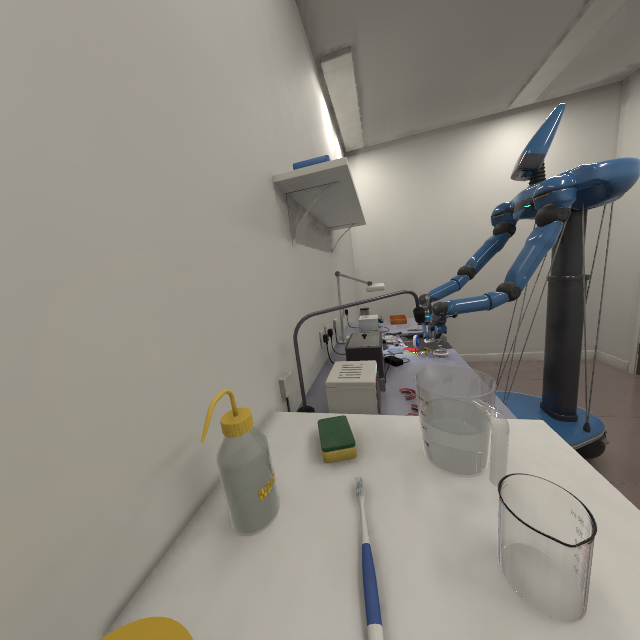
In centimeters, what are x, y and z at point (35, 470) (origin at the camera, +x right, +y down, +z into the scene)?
(-25.6, 13.6, 21.3)

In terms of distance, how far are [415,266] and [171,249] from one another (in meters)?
2.84

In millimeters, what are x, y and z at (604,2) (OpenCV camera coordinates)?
(1618, -1806, 1345)

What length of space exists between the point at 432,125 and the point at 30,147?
3.19 m

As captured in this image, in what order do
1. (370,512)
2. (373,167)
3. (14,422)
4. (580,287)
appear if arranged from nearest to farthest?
(14,422) → (370,512) → (580,287) → (373,167)

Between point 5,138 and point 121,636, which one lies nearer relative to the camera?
point 121,636

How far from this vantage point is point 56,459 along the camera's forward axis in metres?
0.23

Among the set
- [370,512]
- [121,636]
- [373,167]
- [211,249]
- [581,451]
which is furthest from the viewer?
[373,167]

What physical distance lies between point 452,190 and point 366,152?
3.420 ft

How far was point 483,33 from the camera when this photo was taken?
1485 mm

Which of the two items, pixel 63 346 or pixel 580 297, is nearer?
pixel 63 346

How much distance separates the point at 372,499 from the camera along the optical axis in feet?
1.18

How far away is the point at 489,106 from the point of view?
2224mm

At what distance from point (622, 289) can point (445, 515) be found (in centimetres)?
334.1

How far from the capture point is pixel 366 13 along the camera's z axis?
128.4 centimetres

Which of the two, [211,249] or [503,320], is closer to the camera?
[211,249]

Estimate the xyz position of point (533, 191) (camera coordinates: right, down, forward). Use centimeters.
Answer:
(104.5, -62.9, 115.8)

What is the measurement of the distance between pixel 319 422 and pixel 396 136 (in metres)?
3.09

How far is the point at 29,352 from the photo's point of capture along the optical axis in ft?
0.70

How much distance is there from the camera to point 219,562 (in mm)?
302

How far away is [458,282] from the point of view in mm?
1405

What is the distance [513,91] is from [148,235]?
3188 millimetres

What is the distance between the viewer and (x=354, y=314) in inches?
103.48
